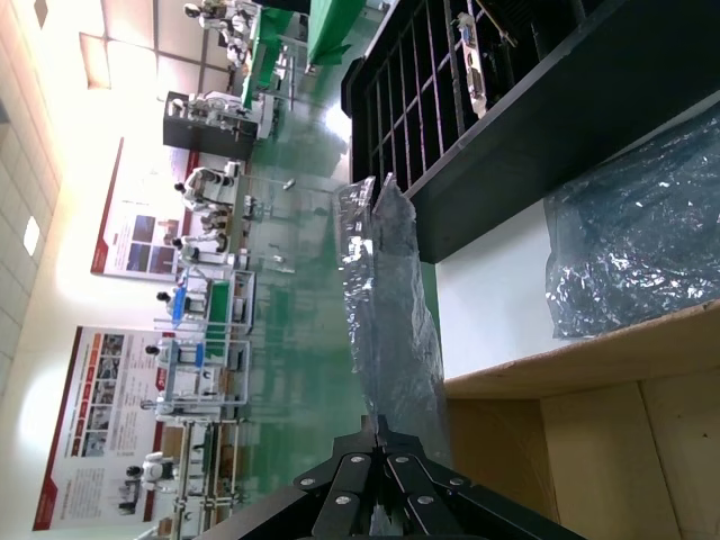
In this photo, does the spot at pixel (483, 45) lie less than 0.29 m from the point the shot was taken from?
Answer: no
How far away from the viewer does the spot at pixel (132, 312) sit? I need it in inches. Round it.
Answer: 260 in
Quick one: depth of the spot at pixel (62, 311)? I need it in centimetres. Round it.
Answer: 631 cm
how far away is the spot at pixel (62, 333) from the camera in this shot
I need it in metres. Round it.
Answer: 6.23 m
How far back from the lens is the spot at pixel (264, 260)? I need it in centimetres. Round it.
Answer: 604 cm
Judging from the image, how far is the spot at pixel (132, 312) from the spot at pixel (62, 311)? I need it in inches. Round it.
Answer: 36 in
